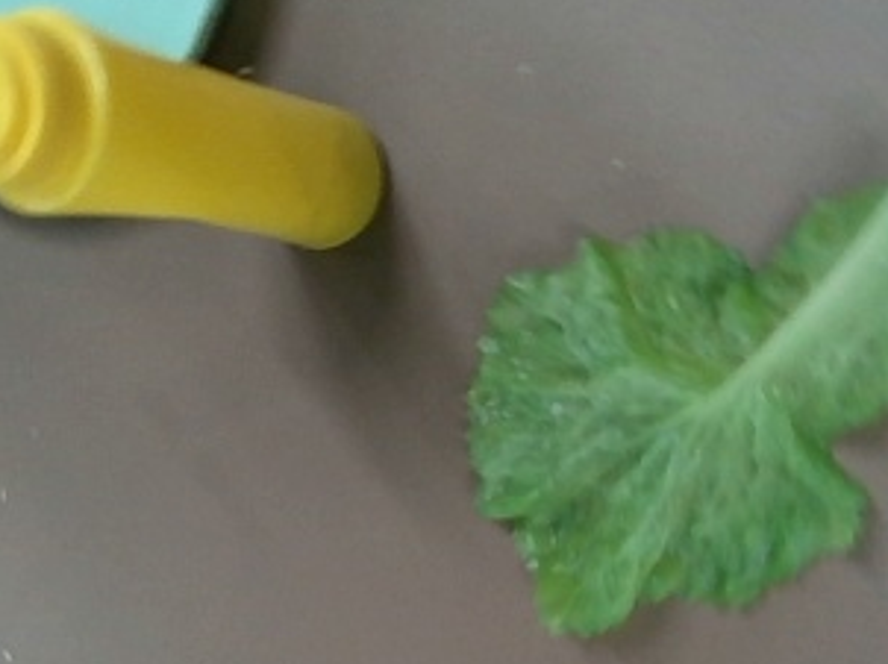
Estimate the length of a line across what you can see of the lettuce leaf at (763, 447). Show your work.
Actual span ≈ 10.2 cm
Edges: (694, 233), (803, 568)
Span in pixels = √((803 − 694)² + (568 − 233)²) = 352 px
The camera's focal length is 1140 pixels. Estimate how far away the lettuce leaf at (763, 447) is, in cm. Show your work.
Distance from the camera = focal length × actual span ÷ span in pixels = 1140 × 10.2 ÷ 352 = 33.0 cm
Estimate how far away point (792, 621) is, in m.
0.329
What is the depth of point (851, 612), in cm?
32.1
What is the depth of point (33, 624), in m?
0.464
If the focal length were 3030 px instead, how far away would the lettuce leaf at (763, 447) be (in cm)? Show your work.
Distance from the camera = focal length × actual span ÷ span in pixels = 3030 × 10.2 ÷ 352 = 87.8 cm
